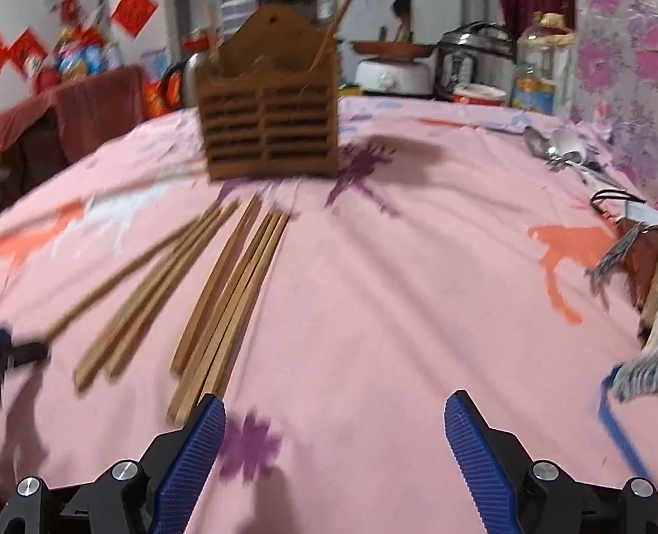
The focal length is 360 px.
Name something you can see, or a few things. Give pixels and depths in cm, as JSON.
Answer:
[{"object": "utensil holder", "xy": [271, 116], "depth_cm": 33.9}]

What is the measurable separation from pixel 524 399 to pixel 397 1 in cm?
260.4

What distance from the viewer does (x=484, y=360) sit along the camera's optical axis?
0.16m

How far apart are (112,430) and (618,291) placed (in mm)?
316

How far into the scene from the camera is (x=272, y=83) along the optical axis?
1.048 ft

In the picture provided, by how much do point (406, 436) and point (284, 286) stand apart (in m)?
0.12

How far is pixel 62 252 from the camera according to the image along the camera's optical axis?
0.28m

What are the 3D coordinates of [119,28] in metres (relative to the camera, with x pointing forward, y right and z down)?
(1.914, -1.534, -1.817)

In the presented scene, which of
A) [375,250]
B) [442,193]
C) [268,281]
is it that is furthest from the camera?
[442,193]

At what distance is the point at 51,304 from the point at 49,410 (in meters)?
0.11

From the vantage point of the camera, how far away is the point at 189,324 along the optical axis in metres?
0.19

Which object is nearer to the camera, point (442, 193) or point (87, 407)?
point (87, 407)

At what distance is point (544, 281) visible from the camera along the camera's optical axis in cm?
20.7

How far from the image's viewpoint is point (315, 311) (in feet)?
0.65

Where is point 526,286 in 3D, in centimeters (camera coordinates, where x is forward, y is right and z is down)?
(20.4, 12.4, 1.0)

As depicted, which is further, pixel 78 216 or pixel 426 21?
pixel 426 21

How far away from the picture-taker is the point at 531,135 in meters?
0.48

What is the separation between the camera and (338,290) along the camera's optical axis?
21.1 centimetres
